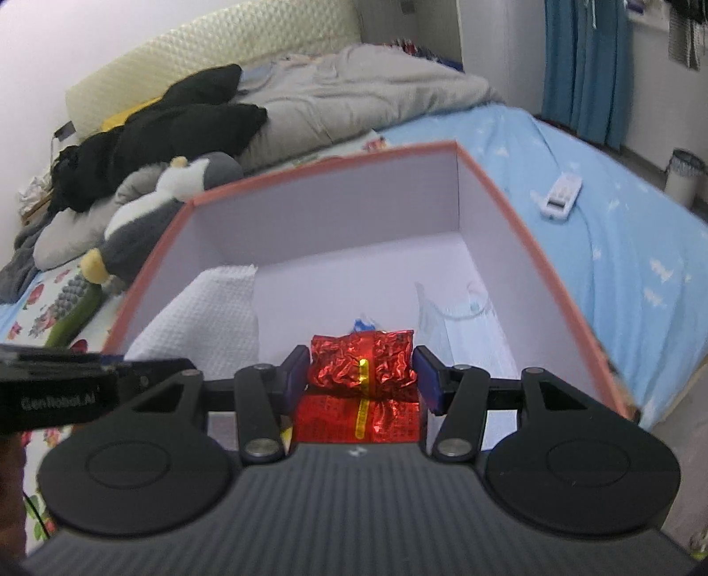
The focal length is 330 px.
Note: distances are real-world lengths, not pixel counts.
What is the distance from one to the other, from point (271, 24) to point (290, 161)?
1416 mm

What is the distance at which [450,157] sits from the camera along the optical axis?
1.038ft

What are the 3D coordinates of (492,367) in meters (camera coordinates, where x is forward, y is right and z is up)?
(0.249, 0.110, -0.076)

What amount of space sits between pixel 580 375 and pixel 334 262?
0.970ft

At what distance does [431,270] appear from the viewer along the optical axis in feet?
1.14

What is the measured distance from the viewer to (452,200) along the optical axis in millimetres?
350

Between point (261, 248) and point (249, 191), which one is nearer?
point (249, 191)

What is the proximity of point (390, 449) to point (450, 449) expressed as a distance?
0.01m

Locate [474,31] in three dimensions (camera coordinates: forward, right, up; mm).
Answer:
(1359, 635, 1339)

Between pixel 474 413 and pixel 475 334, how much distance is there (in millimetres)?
217

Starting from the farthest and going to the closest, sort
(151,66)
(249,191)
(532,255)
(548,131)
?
(151,66) → (548,131) → (249,191) → (532,255)

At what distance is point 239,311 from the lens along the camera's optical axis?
22.0 cm

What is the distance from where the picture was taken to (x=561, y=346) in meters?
0.16

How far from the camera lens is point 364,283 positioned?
1.160 feet

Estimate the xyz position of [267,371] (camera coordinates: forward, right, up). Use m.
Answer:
(0.106, -0.031, -0.033)

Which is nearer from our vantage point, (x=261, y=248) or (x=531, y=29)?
(x=261, y=248)

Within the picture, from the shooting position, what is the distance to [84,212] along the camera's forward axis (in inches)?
23.90

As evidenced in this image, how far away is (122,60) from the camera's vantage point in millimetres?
1184

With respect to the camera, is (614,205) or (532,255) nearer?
(532,255)

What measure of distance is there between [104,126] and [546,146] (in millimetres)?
2072

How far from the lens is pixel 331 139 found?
646 millimetres

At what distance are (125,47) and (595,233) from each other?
2.25 m

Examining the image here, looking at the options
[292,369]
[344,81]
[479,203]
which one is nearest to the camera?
[292,369]
